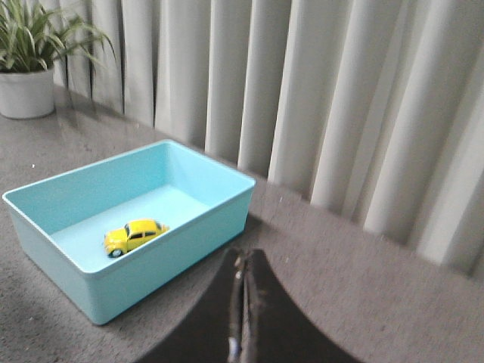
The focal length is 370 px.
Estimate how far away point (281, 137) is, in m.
0.789
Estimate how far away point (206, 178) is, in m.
0.714
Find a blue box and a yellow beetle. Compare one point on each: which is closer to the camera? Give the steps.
Blue box: pixel (163, 181), depth ~ 78.8 cm
Yellow beetle: pixel (122, 241), depth ~ 59.0 cm
Depths: 59.0 < 78.8
Closer to the camera: yellow beetle
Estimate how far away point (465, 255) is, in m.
0.647
